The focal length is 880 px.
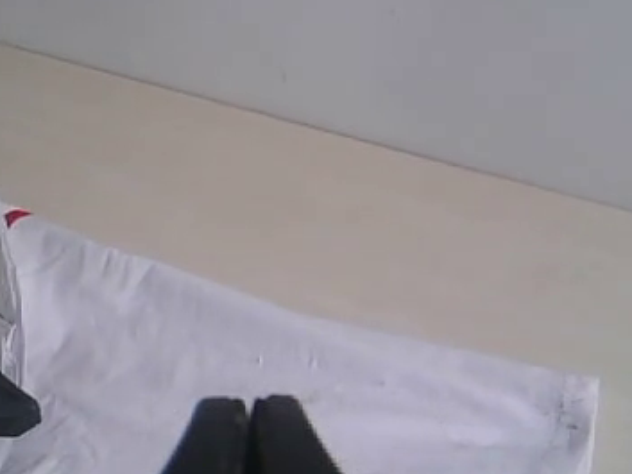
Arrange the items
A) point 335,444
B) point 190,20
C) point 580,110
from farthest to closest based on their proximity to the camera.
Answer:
1. point 190,20
2. point 580,110
3. point 335,444

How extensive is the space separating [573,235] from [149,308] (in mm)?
305

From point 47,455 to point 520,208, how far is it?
1.229 feet

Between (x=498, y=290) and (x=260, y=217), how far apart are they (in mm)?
182

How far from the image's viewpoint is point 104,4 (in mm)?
733

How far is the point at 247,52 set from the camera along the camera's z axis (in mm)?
704

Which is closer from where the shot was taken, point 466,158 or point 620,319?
point 620,319

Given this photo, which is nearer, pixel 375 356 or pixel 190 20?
pixel 375 356

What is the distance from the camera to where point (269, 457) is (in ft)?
0.321

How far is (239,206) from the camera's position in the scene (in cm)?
67.7

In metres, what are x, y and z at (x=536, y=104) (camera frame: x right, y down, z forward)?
(0.151, -0.092, 0.623)

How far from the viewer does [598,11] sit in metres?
0.551

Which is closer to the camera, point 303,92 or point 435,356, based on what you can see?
point 435,356

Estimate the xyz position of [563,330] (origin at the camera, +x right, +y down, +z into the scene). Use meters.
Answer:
(0.159, 0.060, 0.591)

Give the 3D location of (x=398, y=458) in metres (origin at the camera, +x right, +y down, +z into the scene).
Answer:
(0.048, 0.130, 0.528)

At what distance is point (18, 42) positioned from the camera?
0.826m

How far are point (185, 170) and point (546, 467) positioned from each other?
1.156 ft

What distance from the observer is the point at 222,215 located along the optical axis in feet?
2.202

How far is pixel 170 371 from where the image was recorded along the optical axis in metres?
0.572

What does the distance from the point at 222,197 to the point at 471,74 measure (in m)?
0.207

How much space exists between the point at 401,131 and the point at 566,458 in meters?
0.281

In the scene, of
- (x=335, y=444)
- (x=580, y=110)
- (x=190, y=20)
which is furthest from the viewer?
(x=190, y=20)

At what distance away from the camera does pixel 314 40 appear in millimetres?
664
